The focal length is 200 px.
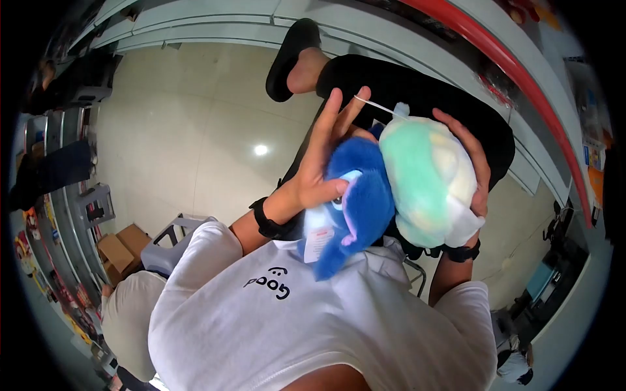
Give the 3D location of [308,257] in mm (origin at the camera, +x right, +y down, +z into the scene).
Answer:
(-6, 85, 264)

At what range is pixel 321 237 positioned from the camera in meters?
0.253

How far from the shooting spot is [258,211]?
1.015 feet

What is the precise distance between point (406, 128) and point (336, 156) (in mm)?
83

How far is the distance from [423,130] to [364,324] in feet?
0.752

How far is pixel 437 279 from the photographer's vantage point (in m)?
0.334

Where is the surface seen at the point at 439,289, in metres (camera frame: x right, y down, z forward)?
(0.265, 0.199, 0.326)

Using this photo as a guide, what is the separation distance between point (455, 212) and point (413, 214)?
4.5cm

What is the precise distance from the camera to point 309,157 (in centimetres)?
22.3

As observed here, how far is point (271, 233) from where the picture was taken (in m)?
0.317

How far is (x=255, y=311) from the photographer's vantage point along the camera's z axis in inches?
7.37

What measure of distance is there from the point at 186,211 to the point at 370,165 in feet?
4.385

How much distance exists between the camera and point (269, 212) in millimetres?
302

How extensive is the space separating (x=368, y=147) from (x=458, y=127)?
110mm

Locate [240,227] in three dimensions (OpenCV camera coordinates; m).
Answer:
(-0.130, 0.059, 0.339)

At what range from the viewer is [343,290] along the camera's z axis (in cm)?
26.4

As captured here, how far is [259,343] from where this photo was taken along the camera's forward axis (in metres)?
0.152
